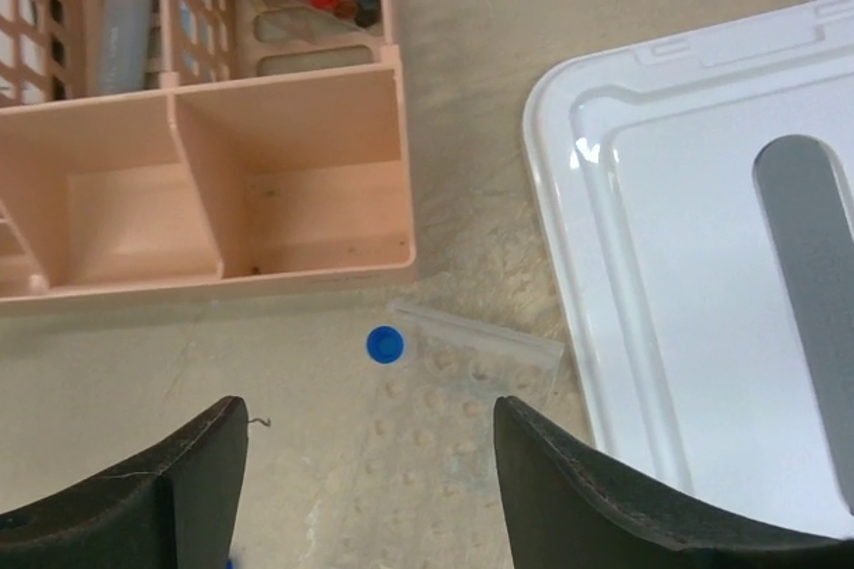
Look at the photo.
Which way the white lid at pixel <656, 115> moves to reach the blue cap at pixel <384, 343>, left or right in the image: left.
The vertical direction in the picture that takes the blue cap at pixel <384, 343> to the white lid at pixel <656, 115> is up.
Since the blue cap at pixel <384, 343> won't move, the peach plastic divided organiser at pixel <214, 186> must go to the right in the image to meet it.
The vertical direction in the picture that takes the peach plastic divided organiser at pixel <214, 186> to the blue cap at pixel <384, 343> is down.
